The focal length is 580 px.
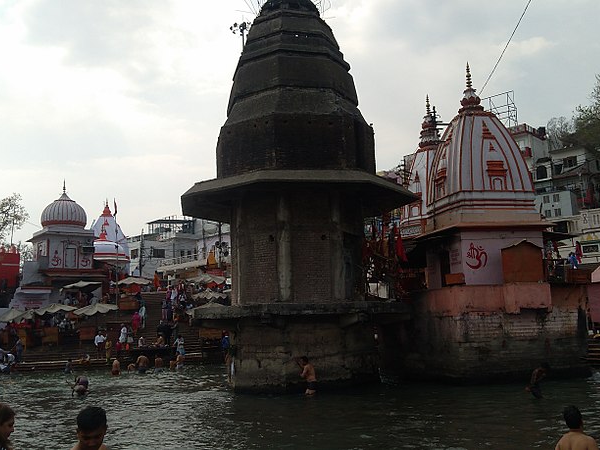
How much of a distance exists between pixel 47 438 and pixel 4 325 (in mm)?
30111

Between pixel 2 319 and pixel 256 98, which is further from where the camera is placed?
pixel 2 319

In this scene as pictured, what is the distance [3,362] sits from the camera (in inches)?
1105

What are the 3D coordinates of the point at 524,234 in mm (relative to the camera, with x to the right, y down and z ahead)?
(7048, 296, 18179)

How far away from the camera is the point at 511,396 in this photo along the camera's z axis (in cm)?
1442

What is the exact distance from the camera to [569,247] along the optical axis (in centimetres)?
3549

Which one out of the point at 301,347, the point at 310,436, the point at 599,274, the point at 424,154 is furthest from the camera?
the point at 424,154

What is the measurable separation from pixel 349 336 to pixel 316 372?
150 cm

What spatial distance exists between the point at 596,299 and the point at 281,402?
15.1 metres

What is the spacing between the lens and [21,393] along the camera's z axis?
20.4 meters

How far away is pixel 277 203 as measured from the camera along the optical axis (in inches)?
652

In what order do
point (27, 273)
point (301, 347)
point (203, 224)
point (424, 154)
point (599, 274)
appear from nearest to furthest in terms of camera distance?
point (301, 347)
point (599, 274)
point (424, 154)
point (27, 273)
point (203, 224)

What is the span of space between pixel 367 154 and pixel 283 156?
2951 mm

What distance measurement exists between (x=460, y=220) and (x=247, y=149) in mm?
7309

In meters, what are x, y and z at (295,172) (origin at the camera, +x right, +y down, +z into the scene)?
(-0.12, -1.45, 16.15)

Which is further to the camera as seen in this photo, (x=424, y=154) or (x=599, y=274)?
(x=424, y=154)

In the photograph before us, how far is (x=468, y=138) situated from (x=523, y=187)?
245 cm

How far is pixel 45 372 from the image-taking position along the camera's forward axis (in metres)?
27.9

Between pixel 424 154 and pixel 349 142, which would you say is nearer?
pixel 349 142

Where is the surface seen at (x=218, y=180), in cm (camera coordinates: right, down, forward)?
(-241, -132, 1738)

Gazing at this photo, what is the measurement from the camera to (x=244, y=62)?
19080 millimetres

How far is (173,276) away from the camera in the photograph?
188 feet

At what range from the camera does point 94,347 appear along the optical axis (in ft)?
104
